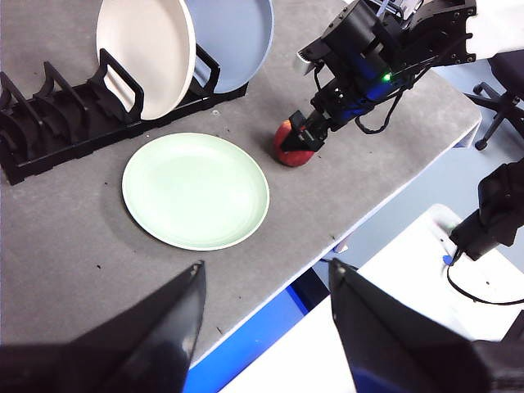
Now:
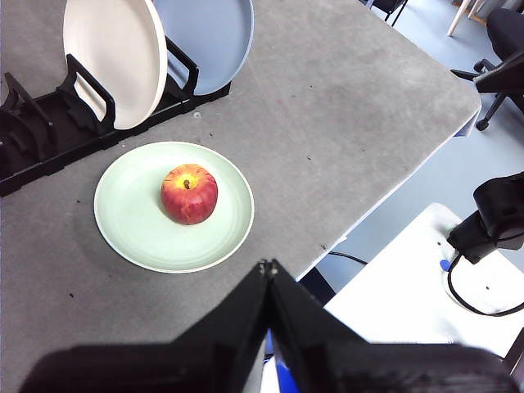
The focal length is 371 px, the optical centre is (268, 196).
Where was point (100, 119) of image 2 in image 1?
[127, 110]
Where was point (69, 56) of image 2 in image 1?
[102, 50]
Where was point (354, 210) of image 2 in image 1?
[361, 205]
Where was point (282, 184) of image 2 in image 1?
[294, 178]
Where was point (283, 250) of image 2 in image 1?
[295, 238]
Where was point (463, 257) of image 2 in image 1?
[464, 254]
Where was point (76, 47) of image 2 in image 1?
[108, 42]
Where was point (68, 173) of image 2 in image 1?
[96, 158]
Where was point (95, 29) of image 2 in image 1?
[128, 27]
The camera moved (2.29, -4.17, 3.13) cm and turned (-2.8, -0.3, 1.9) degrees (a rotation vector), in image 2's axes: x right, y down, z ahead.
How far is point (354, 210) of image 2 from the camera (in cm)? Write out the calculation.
Match in image 1: (361, 205)
Lens distortion: small
Without the rotation = (361, 205) rotated by (2.8, 0.3, -1.9) degrees = (363, 184)
Shift in y = 184 - 210 = -26 px
Pixels from centre = 184 - 196 = -12 px
Depth = (focal length * move down - pixels from centre * move ahead) / shift = (371 * (-4.17) - (-12) * 3.13) / (-26) = (-1547.07 - (-37.56)) / (-26) = -1509.51 / (-26) = 58.1 cm
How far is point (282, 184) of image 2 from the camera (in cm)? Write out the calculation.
Match in image 1: (294, 178)
Lens distortion: small
Without the rotation = (294, 178) rotated by (2.8, 0.3, -1.9) degrees = (295, 159)
Shift in y = 159 - 184 = -25 px
Pixels from centre = 159 - 196 = -37 px
Depth = (focal length * move down - pixels from centre * move ahead) / shift = (371 * (-4.17) - (-37) * 3.13) / (-25) = (-1547.07 - (-115.81)) / (-25) = -1431.26 / (-25) = 57.3 cm
